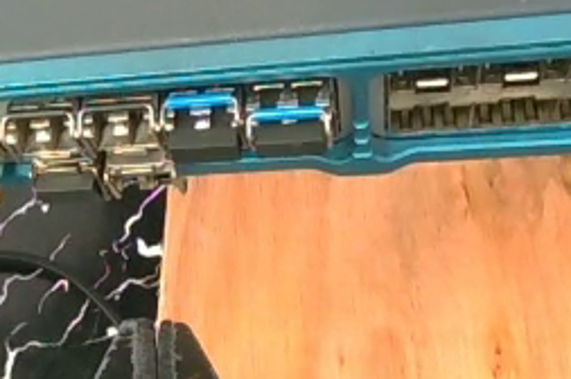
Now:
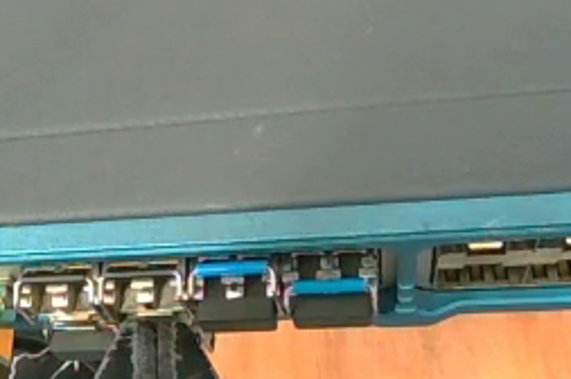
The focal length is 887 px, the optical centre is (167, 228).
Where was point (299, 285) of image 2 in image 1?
[259, 113]
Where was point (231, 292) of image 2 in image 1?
[199, 123]
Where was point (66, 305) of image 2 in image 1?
[49, 140]
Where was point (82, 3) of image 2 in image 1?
out of view
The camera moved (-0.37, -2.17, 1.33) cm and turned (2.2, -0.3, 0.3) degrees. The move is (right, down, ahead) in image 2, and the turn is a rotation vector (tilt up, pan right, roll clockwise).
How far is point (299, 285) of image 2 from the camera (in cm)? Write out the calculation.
Same point in image 1: (259, 113)
Lens distortion: small
Corrected for the turn = (259, 113) rotated by (-2.2, 0.3, -0.3) degrees = (263, 147)
Shift in y = 147 - 285 = -138 px
Pixels from centre = 147 - 228 = -81 px
Depth = (focal length * move down - pixels from centre * move ahead) / shift = (887 * (-2.17) - (-81) * 1.33) / (-138) = (-1924.79 - (-107.73)) / (-138) = -1817.06 / (-138) = 13.2 cm
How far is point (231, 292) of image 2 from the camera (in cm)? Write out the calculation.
Same point in image 1: (199, 123)
Lens distortion: small
Corrected for the turn = (199, 123) rotated by (-2.2, 0.3, -0.3) degrees = (203, 157)
Shift in y = 157 - 292 = -135 px
Pixels from centre = 157 - 228 = -71 px
Depth = (focal length * move down - pixels from centre * move ahead) / shift = (887 * (-2.17) - (-71) * 1.33) / (-135) = (-1924.79 - (-94.43)) / (-135) = -1830.36 / (-135) = 13.6 cm
